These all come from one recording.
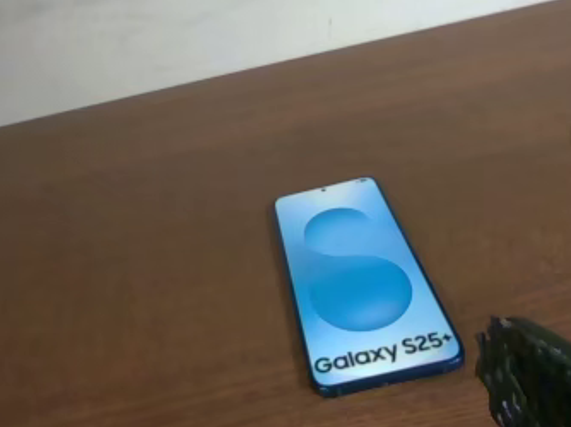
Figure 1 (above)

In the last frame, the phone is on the right.
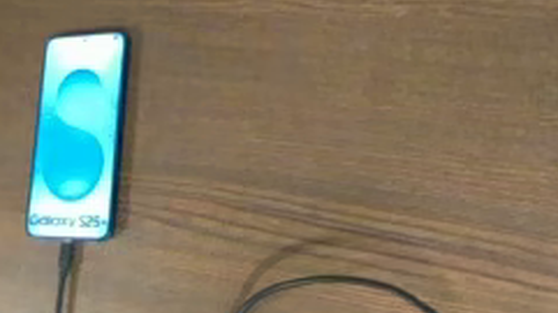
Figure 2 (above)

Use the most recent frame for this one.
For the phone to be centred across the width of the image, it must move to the right.
